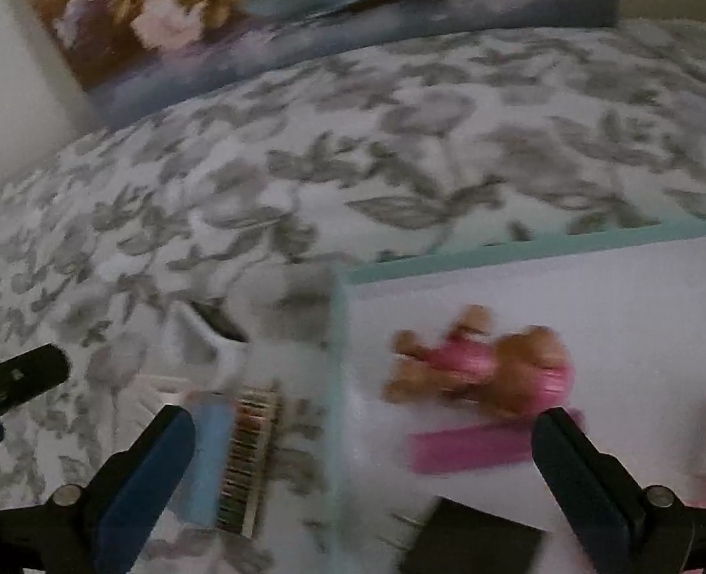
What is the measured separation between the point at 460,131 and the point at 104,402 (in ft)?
1.038

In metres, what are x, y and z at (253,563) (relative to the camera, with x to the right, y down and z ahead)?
(-0.053, 0.145, 0.173)

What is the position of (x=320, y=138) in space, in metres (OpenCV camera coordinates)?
(-0.025, -0.112, 0.293)

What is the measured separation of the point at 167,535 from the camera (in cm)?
19.0

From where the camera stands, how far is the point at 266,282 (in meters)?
0.246

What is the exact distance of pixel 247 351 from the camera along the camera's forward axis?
22.9 centimetres

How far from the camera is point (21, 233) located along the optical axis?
0.398 m

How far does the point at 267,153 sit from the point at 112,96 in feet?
0.856

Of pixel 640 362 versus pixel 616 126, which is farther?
pixel 616 126

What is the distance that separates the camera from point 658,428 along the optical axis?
14.6cm

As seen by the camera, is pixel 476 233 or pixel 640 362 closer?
pixel 640 362

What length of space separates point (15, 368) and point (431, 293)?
0.648 ft

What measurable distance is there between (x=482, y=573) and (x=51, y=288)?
1.359 ft

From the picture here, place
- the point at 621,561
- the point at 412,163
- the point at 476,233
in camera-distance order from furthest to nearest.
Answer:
the point at 412,163 → the point at 476,233 → the point at 621,561

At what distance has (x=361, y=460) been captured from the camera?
0.600ft

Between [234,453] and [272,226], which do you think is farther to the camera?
[272,226]

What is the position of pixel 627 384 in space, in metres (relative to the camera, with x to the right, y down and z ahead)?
(0.133, 0.047, 0.161)

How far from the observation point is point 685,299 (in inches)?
6.54

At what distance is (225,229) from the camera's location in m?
0.276

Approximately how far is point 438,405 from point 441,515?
5.6 cm

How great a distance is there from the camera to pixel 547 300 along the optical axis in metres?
0.190

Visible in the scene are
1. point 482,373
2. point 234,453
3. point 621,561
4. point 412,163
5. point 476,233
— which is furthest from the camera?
point 412,163

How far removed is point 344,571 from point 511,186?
0.225m
